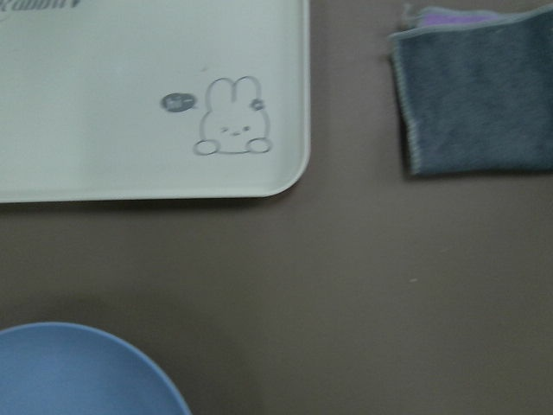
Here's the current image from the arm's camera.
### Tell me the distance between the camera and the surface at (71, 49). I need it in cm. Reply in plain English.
The z-distance from the camera to the surface at (71, 49) is 31.2 cm.

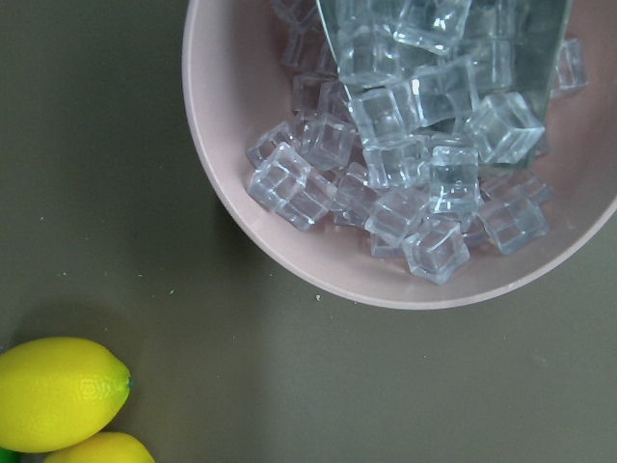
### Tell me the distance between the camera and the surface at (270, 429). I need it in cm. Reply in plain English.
The z-distance from the camera to the surface at (270, 429) is 32.3 cm.

